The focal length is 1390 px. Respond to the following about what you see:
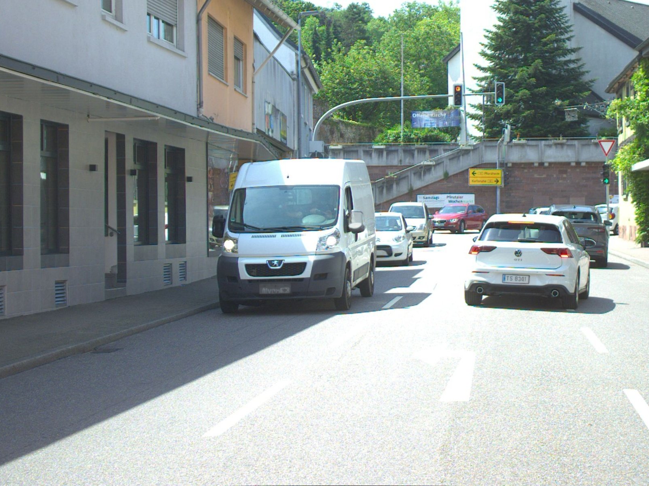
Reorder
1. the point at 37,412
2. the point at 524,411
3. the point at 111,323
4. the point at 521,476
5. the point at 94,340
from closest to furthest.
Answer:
1. the point at 521,476
2. the point at 524,411
3. the point at 37,412
4. the point at 94,340
5. the point at 111,323

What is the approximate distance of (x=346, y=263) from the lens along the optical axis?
21.5 m

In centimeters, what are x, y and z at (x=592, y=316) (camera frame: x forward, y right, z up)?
(2010, 388, -106)

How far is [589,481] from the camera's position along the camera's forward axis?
7931mm

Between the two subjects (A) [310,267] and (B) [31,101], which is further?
(A) [310,267]

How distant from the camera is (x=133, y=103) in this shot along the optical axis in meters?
20.2

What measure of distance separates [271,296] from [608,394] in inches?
409

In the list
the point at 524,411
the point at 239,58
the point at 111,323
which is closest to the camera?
the point at 524,411

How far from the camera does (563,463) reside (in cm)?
844

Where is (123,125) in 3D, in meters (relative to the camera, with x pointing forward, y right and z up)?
(23.45, -3.39, 1.97)

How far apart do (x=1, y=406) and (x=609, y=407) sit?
16.4 feet

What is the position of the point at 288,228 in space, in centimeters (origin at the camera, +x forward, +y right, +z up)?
(2200, -58, 23)

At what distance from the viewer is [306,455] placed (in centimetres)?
876

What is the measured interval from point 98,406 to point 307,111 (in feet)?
124

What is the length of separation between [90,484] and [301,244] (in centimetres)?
1369

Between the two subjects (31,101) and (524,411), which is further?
(31,101)

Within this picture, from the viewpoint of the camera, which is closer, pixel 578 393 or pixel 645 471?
pixel 645 471

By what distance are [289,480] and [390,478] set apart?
22.7 inches

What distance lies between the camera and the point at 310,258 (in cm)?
2147

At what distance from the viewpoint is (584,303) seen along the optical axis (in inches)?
823

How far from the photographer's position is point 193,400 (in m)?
11.6

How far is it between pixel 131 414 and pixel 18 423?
90 cm

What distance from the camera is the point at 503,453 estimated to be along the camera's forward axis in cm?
866
